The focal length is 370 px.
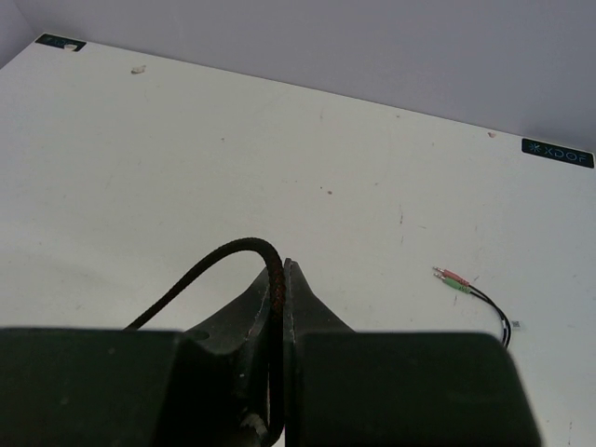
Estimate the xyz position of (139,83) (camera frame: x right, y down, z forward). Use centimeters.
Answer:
(-30.4, -27.9, 69.2)

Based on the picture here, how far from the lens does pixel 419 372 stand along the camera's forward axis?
0.032m

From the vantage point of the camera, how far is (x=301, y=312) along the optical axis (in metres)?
0.091

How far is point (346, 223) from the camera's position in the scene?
525 millimetres

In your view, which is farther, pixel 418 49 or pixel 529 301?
pixel 418 49

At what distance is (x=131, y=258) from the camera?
1.648 feet

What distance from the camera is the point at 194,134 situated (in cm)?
62.1

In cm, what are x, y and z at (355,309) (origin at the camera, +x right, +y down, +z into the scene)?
(7.2, 10.2, 46.0)

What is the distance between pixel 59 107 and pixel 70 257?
32.9 centimetres

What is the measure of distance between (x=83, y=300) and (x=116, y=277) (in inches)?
1.93

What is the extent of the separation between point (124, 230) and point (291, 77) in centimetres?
39.7

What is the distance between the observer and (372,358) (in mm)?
33

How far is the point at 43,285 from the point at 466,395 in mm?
580

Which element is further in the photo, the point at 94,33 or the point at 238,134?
the point at 94,33

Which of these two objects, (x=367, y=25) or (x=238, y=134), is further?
(x=238, y=134)

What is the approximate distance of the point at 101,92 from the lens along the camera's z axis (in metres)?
0.681

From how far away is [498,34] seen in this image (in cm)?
49.9
